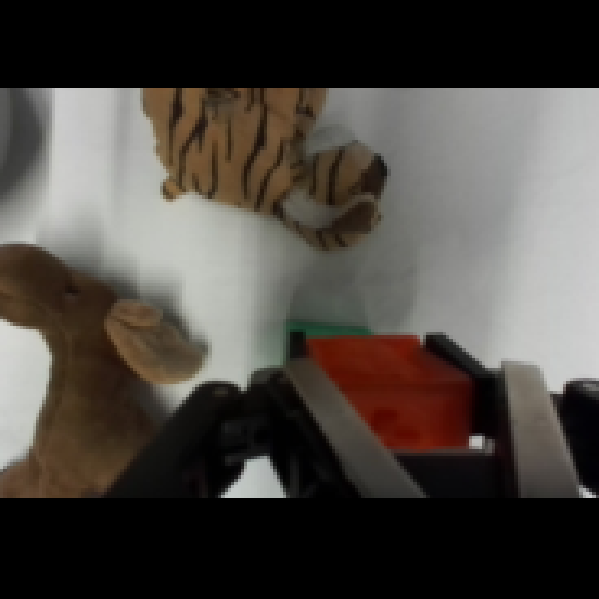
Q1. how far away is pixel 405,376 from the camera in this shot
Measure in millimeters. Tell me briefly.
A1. Approximately 125mm.

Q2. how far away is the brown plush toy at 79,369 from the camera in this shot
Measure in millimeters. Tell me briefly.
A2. Approximately 205mm.

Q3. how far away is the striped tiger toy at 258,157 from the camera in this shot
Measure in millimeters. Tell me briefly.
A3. Approximately 188mm.

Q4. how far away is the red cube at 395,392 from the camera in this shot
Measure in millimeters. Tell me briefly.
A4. Approximately 119mm.

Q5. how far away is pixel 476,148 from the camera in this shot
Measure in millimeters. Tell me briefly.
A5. Approximately 245mm.

